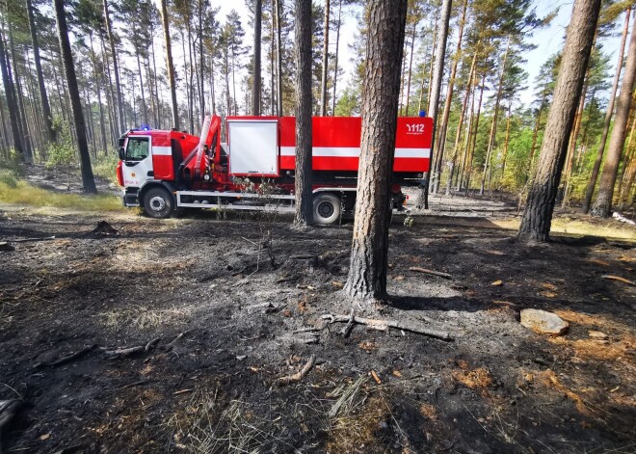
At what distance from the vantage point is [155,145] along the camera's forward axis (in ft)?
29.7

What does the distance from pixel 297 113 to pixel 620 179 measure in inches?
911

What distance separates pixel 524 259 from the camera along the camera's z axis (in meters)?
5.29

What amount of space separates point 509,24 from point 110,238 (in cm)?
2148

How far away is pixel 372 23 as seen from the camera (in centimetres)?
291

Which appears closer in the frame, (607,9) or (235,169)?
(235,169)

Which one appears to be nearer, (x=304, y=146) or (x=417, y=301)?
(x=417, y=301)

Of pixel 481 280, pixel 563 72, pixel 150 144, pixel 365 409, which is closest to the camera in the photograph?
pixel 365 409

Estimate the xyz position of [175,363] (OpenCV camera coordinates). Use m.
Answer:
(-1.29, 1.24, 2.52)

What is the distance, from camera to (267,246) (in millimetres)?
5641

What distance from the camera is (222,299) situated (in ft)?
12.5

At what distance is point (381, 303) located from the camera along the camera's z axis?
3.35m

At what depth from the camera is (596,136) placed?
28.3 meters

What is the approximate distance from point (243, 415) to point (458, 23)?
20.4 m

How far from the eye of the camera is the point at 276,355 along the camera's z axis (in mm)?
2609

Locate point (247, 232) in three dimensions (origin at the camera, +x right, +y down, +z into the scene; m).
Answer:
(-1.91, 0.16, 7.50)

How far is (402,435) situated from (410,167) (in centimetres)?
787

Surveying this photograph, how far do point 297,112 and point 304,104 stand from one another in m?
0.27

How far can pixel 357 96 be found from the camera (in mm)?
27109

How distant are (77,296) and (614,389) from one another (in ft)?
19.3

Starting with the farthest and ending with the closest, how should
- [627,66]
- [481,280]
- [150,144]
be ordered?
[627,66] → [150,144] → [481,280]

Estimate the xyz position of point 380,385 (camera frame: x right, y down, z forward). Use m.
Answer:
(0.49, 1.26, 2.21)

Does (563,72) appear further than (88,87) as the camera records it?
No
